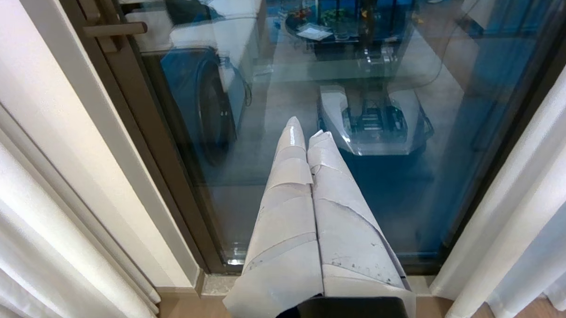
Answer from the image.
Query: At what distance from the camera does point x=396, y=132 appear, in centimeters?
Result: 74.4 cm
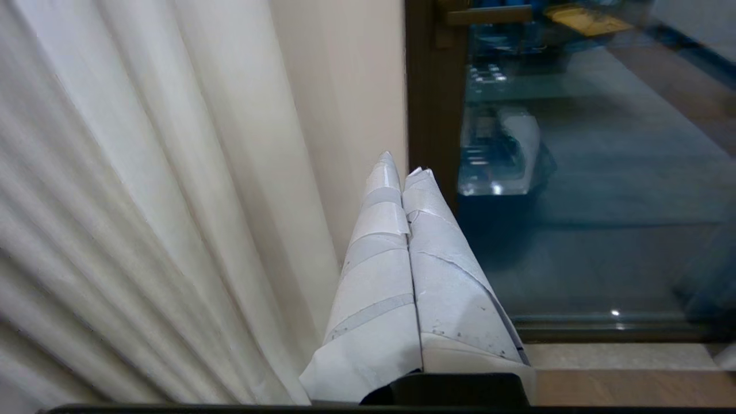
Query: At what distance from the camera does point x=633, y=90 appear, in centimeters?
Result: 67.4 cm
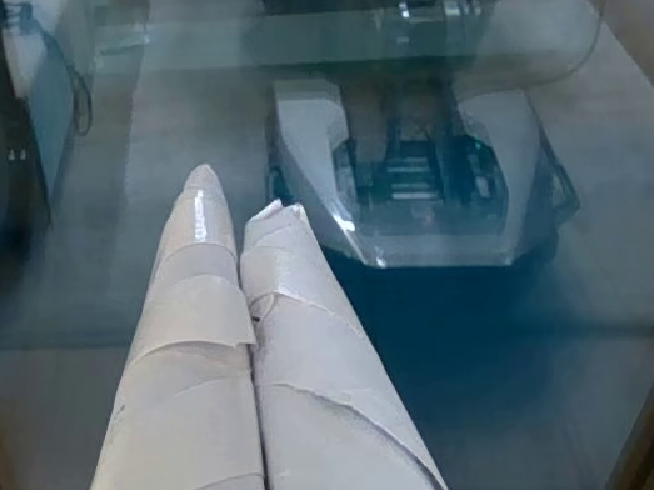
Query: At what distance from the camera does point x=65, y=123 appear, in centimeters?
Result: 68.7 cm
